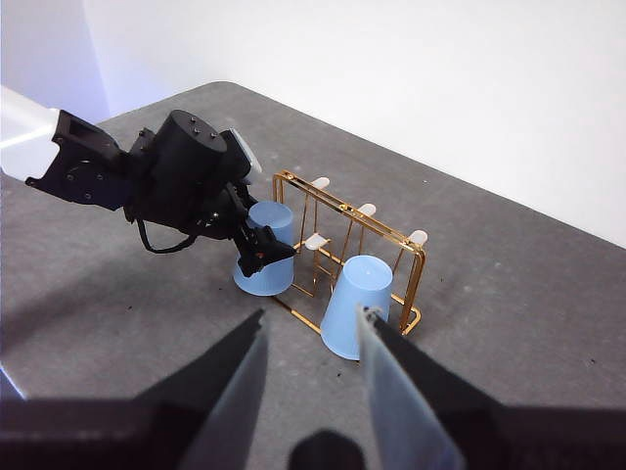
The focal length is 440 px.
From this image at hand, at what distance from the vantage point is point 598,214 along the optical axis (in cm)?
76.9

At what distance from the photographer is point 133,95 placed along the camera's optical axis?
1.42 meters

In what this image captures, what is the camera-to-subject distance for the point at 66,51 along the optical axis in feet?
3.89

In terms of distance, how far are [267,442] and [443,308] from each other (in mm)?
307

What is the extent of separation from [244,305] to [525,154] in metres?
0.56

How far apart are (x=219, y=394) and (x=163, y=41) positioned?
1.29 metres

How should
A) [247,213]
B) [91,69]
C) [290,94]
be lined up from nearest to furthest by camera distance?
[247,213], [290,94], [91,69]

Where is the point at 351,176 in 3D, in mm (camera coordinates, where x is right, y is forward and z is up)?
(61, 867, 112)

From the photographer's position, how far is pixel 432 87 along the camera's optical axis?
828mm

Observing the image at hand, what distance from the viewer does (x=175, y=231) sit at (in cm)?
71.8

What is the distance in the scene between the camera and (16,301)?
596mm

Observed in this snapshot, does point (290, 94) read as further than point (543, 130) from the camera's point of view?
Yes

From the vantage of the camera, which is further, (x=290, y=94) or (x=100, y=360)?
(x=290, y=94)

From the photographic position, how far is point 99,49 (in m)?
1.39

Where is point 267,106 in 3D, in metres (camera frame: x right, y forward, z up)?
(-0.127, 1.057, 0.305)

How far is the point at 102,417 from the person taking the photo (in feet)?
0.18

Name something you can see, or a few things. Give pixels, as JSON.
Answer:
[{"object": "gold wire cup rack", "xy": [416, 269]}]

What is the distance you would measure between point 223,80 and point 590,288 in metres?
0.94
